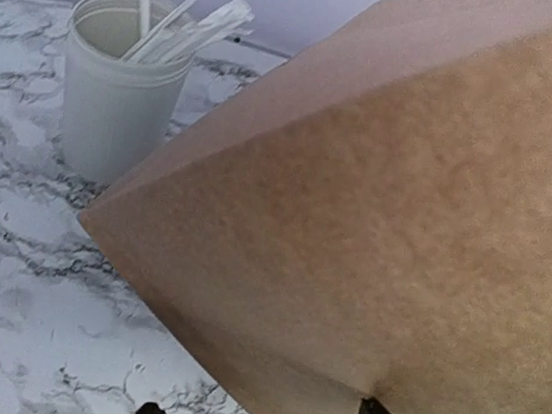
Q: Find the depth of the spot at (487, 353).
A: 62 mm
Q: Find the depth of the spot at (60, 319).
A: 284 mm
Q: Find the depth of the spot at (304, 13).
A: 572 mm
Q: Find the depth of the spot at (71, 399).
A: 256 mm
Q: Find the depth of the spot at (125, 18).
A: 307 mm
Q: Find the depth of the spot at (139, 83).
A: 267 mm
